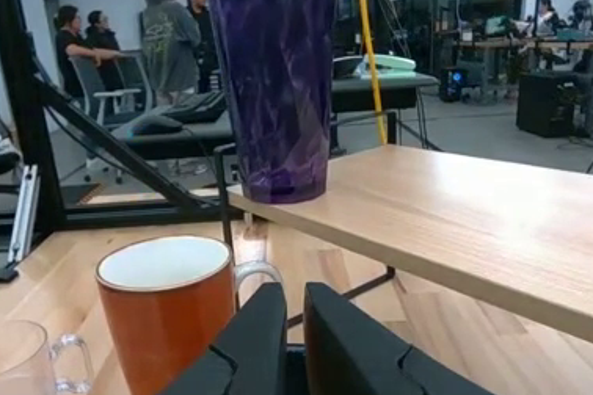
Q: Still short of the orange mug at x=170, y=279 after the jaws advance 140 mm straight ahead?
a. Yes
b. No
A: a.
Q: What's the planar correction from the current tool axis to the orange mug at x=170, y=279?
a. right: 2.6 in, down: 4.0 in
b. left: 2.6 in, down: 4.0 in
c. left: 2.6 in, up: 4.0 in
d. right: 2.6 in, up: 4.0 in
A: b.
